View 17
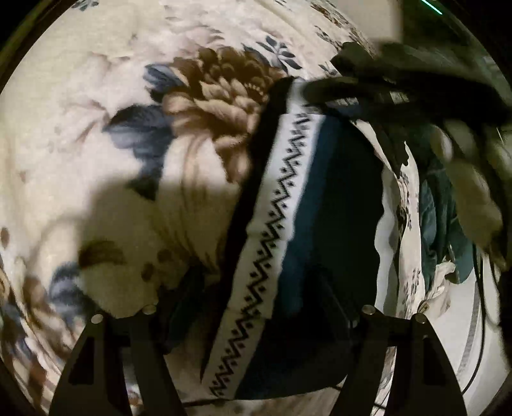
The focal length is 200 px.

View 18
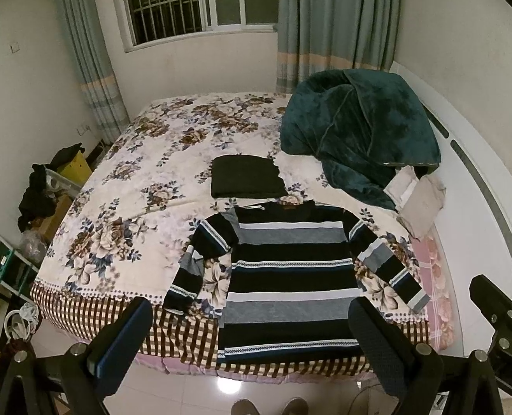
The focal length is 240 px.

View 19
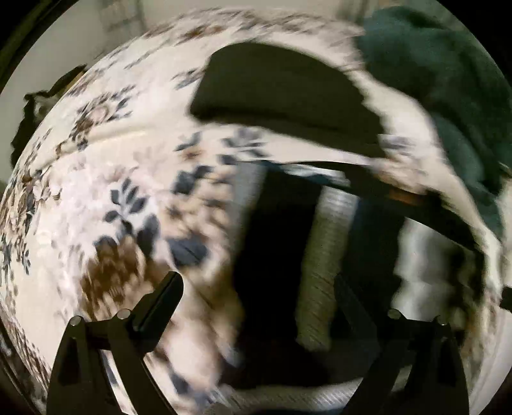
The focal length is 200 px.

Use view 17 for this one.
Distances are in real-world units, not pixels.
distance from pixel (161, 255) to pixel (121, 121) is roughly 0.088m
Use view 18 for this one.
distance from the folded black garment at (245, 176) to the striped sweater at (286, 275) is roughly 0.483m
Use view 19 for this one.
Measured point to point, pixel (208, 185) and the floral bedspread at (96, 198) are 0.173m apart.
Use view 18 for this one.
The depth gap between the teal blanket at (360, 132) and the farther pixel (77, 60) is 0.334m.
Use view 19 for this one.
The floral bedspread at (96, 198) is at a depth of 0.211m.
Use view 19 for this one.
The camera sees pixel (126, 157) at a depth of 0.234m.
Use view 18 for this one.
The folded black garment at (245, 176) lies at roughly 1.059m from the camera.
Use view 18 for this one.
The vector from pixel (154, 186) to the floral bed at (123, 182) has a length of 0.201m.
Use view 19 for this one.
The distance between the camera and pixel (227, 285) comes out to 0.188m.
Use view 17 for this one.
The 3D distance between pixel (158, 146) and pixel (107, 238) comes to 0.063m.
